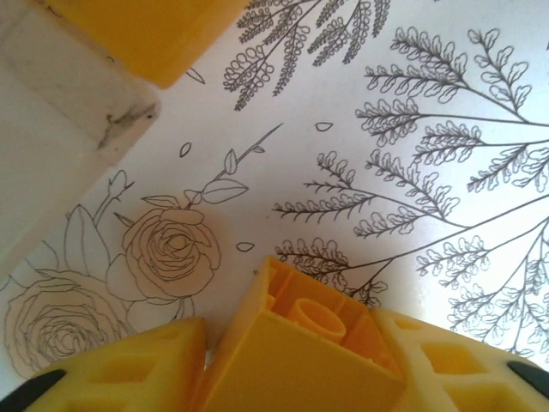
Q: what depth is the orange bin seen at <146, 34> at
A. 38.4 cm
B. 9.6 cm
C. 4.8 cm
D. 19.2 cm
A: C. 4.8 cm
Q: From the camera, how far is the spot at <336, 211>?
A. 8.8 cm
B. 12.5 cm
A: A. 8.8 cm
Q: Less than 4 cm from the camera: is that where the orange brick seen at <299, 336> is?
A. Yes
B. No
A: B. No
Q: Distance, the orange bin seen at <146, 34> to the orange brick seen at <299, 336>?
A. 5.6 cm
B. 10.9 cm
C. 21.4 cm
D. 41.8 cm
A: A. 5.6 cm
